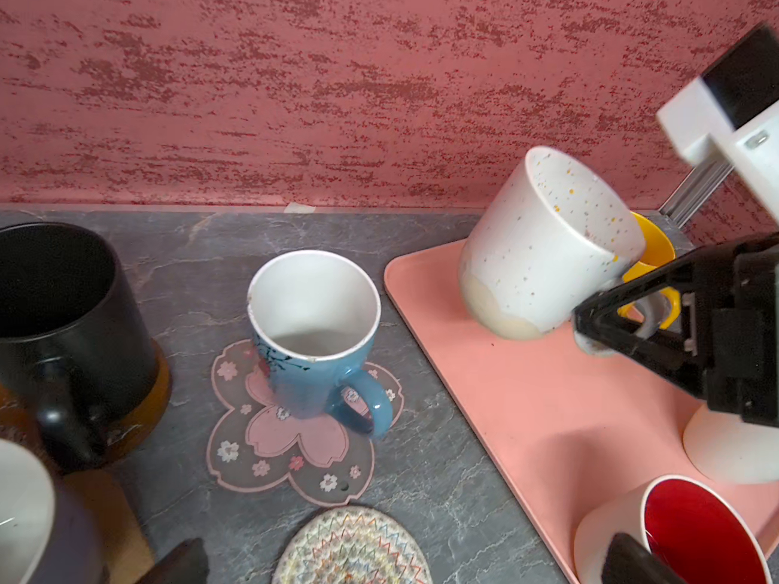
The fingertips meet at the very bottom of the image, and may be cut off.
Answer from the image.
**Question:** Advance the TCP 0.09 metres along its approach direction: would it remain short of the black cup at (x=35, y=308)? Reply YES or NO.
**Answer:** YES.

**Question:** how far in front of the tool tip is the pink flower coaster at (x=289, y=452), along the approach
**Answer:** 16.8 centimetres.

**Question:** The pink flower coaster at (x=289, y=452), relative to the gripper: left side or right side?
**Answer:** Left.

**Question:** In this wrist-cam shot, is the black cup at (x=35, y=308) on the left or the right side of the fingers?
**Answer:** Left.

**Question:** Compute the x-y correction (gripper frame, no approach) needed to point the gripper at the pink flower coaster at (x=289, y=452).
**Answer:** Left by 8.3 centimetres, down by 12.2 centimetres.

